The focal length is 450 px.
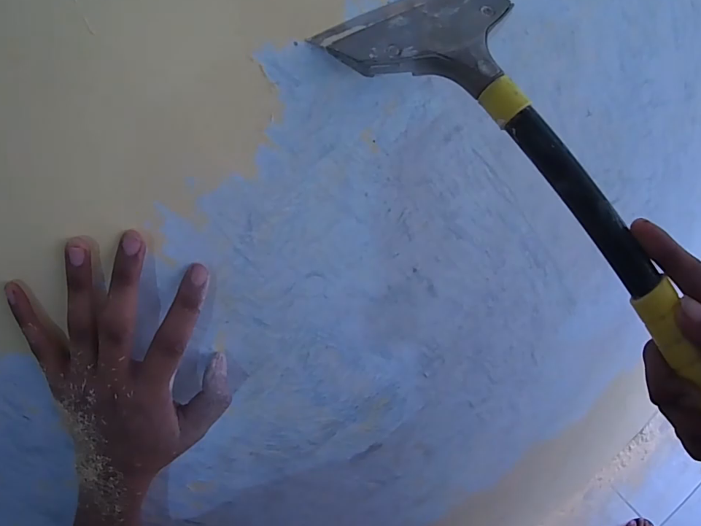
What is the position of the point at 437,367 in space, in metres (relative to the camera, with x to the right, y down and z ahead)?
(0.076, 0.094, 0.386)

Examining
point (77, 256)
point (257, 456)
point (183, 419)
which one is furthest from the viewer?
point (257, 456)

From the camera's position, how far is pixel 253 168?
22.7cm

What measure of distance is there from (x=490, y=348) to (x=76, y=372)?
0.345 metres

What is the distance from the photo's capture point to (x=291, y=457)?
14.86 inches

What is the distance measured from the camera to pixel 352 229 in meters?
0.274

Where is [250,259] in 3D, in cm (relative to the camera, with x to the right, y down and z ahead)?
(-5.7, -0.1, 25.5)

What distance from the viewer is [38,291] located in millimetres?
213

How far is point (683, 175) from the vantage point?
453mm

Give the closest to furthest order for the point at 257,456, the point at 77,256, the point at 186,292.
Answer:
the point at 77,256
the point at 186,292
the point at 257,456

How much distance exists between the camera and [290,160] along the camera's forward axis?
0.235m

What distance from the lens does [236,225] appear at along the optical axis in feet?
0.792

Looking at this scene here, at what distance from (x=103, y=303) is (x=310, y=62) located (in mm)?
170

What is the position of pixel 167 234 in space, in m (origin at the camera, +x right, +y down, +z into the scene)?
(-0.098, -0.013, 0.228)

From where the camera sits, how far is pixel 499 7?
0.204 metres

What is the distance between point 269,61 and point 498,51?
14.9 cm

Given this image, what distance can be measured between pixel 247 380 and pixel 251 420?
4.6 cm

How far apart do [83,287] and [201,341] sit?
0.086 m

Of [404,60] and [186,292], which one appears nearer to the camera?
[404,60]

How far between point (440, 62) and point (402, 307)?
184mm

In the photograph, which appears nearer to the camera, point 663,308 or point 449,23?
point 663,308

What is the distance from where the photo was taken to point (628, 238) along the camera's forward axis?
18.2cm
